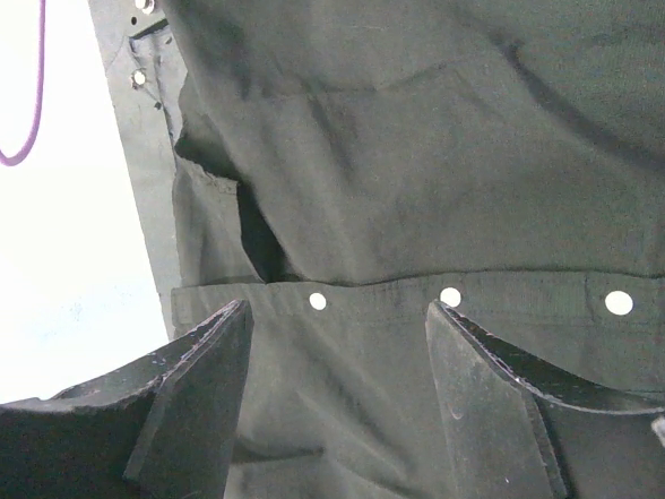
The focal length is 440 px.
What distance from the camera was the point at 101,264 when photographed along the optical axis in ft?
1.388

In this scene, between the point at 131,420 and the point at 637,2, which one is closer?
the point at 131,420

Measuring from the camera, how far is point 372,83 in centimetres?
25.2

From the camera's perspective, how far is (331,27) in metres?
0.259

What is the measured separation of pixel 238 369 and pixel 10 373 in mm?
578

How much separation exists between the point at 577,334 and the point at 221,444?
7.59 inches

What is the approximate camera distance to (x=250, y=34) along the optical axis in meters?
0.275

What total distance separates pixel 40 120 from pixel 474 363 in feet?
1.593

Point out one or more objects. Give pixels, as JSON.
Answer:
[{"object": "white buttons", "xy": [450, 297]}]

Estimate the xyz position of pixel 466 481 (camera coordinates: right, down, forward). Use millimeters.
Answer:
(32, 55, 103)

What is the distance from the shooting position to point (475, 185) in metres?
0.237

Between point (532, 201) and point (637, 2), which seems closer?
point (637, 2)

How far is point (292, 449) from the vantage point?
13.05 inches

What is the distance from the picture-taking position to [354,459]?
1.026 ft

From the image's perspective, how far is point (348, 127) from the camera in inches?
10.12

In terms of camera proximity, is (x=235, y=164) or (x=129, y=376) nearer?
(x=129, y=376)

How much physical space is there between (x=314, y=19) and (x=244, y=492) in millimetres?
325

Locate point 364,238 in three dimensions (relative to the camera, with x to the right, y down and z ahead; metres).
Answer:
(0.019, -0.007, 0.262)
